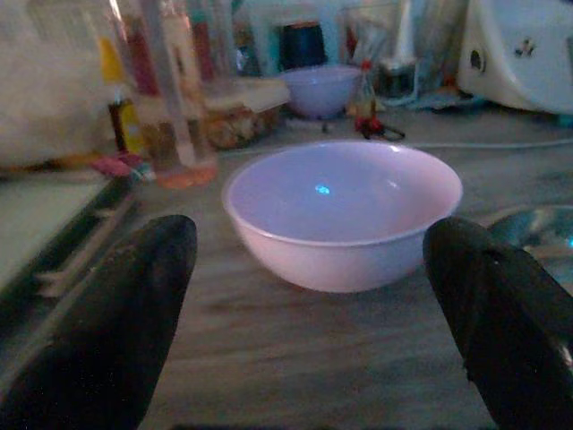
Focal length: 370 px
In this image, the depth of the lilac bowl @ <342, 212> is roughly 276 millimeters.
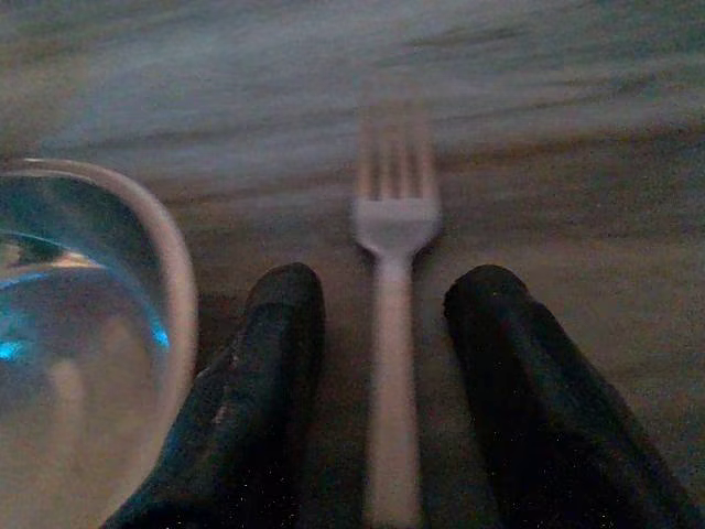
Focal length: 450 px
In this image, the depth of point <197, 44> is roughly 198 millimeters.
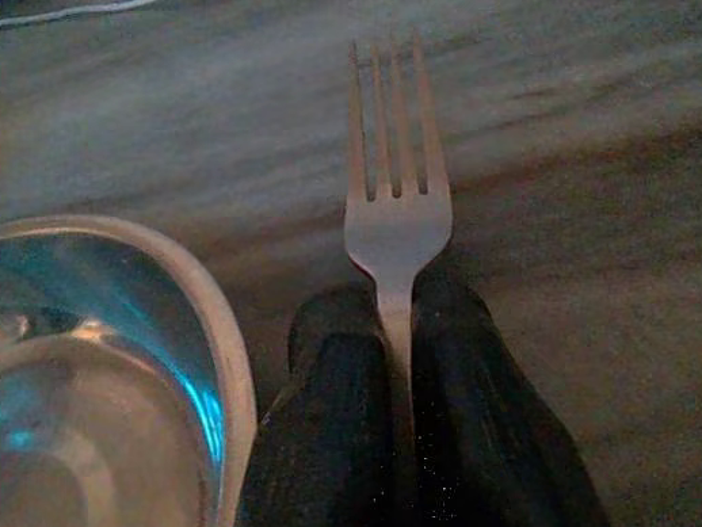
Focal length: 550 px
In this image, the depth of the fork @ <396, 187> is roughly 129 millimeters.
